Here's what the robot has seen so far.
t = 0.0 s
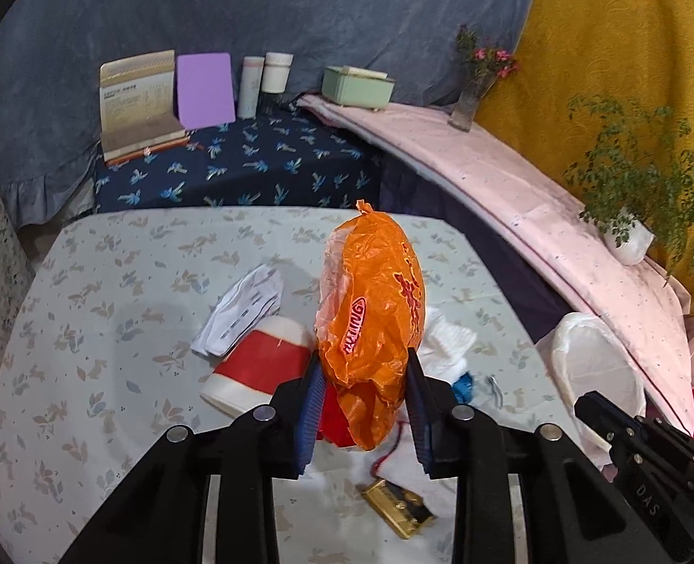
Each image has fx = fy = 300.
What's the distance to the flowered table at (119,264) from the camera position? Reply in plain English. 0.29 metres from the camera.
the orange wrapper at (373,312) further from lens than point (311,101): nope
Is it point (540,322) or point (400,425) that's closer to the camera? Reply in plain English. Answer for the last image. The nearer one is point (400,425).
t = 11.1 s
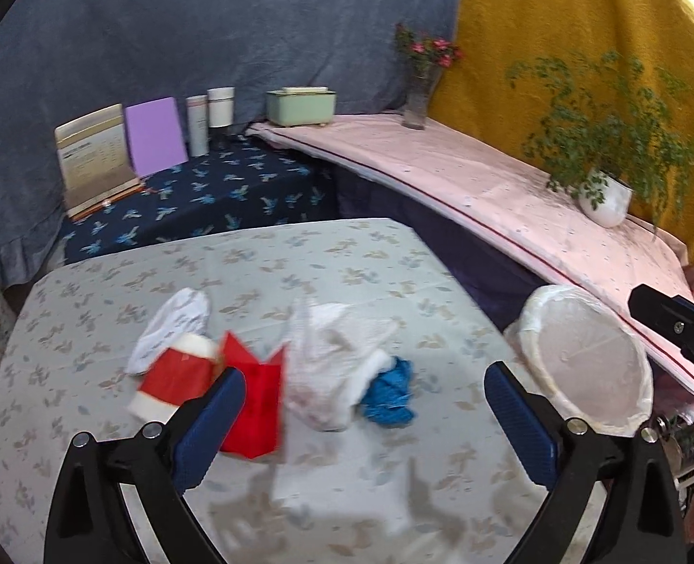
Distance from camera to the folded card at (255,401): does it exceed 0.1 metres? yep
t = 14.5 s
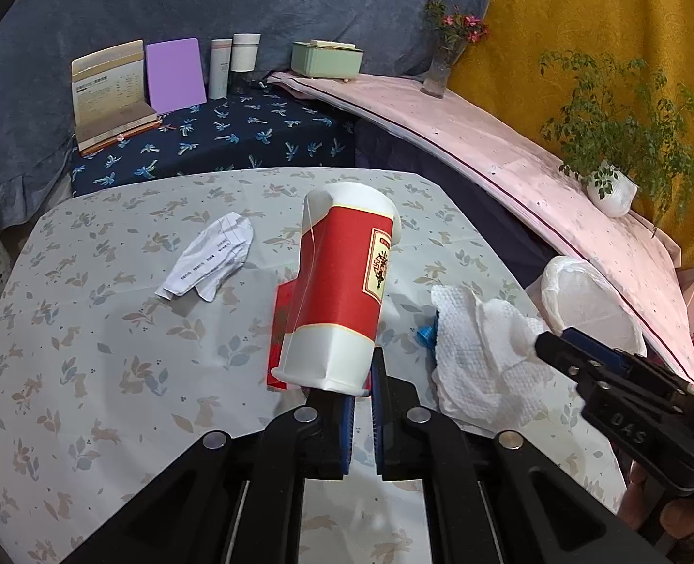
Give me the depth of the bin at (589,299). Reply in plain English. 0.41 metres, roughly.
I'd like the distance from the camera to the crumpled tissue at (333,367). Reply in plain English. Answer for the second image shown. The camera is 0.22 metres from the crumpled tissue at (333,367).
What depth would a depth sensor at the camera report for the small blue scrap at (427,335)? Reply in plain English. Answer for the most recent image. Estimated at 0.25 metres.
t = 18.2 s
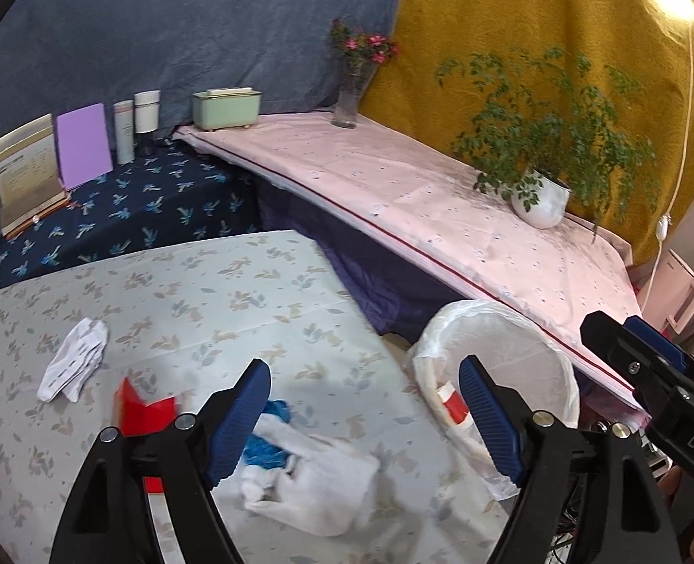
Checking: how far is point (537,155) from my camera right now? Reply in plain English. 0.63 metres.
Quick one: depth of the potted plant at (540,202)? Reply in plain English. Depth: 0.61 metres.
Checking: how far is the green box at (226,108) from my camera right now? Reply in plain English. It's roughly 0.70 metres from the lens.
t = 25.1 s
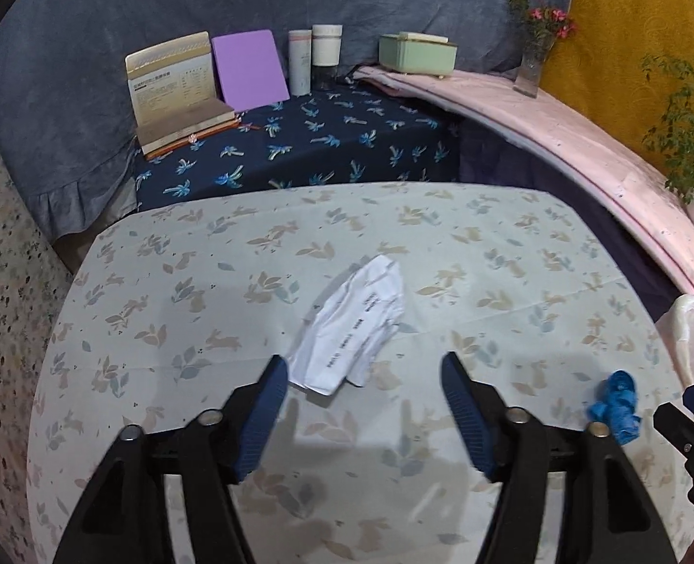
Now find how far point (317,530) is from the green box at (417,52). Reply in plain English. Roughly 0.89 metres in a straight line.
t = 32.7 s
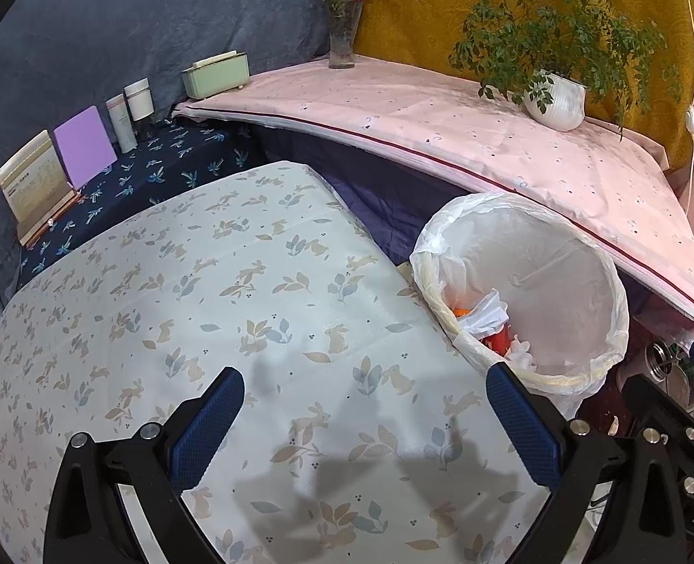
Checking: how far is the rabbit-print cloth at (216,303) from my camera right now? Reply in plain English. Close to 0.26 metres.
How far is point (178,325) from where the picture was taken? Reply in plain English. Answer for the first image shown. About 0.26 metres from the camera.
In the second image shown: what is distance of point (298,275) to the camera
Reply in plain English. Close to 0.36 metres.
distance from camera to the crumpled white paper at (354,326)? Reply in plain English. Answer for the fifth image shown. Close to 0.19 metres.
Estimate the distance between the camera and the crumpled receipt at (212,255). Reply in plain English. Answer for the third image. It's 0.26 metres away.
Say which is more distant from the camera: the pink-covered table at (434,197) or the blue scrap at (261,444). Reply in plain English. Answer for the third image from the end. The pink-covered table is the farther one.
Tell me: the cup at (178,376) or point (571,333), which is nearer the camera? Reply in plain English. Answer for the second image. It's the cup at (178,376).
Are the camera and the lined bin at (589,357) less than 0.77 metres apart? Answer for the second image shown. yep
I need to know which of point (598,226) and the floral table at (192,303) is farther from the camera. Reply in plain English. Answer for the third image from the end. I'd go with point (598,226).
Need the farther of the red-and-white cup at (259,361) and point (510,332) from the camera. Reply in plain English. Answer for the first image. Point (510,332), I'd say.
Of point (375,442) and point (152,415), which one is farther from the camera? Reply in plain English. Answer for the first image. It would be point (152,415).
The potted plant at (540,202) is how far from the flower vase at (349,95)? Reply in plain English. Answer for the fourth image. Straight line: 0.77 metres.
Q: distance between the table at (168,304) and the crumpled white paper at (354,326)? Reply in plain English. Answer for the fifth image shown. That's roughly 0.16 metres.
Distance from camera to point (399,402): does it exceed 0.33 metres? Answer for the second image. nope
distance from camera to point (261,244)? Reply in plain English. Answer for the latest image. 0.31 metres, roughly.
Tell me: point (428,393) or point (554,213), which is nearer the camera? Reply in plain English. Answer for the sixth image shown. Point (428,393) is closer.
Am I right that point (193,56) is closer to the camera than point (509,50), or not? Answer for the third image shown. yep
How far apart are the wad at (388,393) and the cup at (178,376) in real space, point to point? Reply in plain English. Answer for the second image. Estimated: 0.17 metres.
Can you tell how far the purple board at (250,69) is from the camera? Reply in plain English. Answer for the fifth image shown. About 0.57 metres from the camera.
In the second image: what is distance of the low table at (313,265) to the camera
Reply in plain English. Close to 0.38 metres.
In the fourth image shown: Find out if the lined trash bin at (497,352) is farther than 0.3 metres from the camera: yep
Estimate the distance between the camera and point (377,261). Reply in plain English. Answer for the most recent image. Point (377,261) sits about 0.28 metres away.
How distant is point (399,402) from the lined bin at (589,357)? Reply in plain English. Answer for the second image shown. Best guess: 0.41 metres.
